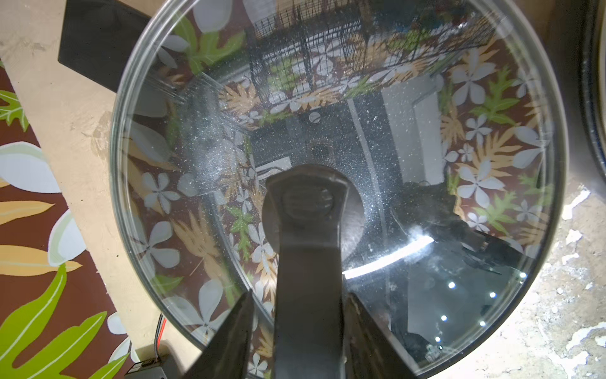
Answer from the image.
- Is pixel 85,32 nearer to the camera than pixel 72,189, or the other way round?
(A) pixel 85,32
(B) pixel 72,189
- (A)
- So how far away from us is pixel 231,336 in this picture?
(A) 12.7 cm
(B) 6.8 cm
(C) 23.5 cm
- (B)
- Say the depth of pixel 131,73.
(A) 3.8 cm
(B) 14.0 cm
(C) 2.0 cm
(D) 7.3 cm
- (B)
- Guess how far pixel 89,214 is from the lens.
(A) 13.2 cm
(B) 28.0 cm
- (B)
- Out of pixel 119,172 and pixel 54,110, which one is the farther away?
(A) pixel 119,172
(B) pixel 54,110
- (B)
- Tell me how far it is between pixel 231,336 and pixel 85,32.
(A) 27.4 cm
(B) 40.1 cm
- (A)
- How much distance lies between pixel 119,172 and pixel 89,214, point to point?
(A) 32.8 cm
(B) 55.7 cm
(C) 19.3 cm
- (C)
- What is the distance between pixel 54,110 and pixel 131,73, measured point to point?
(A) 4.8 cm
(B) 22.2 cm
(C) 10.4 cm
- (B)
